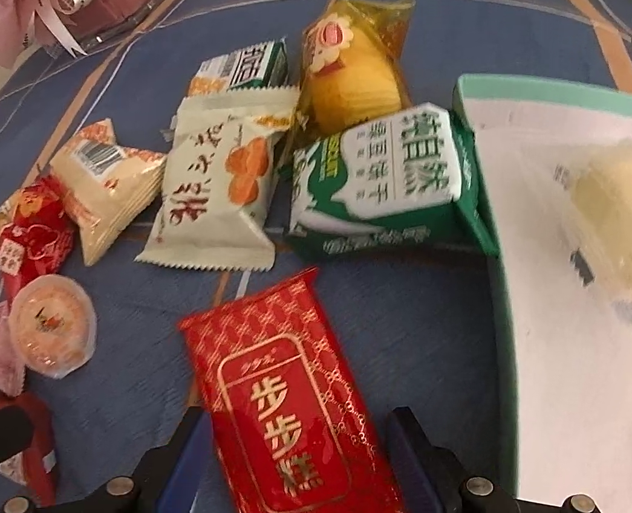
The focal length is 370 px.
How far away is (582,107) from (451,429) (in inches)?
6.36

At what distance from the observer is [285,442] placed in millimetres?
107

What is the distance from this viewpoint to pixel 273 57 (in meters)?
0.178

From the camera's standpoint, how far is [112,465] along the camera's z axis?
0.123 m

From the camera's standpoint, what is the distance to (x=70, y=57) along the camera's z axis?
353 mm

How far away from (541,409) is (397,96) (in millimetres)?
128

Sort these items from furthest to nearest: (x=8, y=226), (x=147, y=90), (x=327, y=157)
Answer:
(x=147, y=90)
(x=8, y=226)
(x=327, y=157)

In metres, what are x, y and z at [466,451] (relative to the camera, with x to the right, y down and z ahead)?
(0.052, 0.063, 0.104)

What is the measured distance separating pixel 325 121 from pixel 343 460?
12.5 centimetres

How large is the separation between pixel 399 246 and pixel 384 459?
0.069 meters

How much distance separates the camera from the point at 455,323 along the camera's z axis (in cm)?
12.4

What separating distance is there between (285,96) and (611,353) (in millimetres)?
169

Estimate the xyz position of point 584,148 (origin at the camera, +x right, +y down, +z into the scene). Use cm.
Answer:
(13.0, -5.8, 14.1)

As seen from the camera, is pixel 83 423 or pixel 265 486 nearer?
pixel 265 486

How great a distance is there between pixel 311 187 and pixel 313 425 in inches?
3.09

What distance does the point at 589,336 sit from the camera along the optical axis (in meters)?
0.109

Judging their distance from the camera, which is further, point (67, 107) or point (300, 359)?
point (67, 107)

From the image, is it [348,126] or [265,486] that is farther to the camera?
[348,126]

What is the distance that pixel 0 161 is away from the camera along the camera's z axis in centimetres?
28.1

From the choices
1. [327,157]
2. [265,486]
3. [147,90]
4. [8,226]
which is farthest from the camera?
[147,90]

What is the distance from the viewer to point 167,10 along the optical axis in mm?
321

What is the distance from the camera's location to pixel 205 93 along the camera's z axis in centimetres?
17.2

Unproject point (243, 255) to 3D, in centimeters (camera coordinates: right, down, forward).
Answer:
(-2.9, -0.1, 15.0)
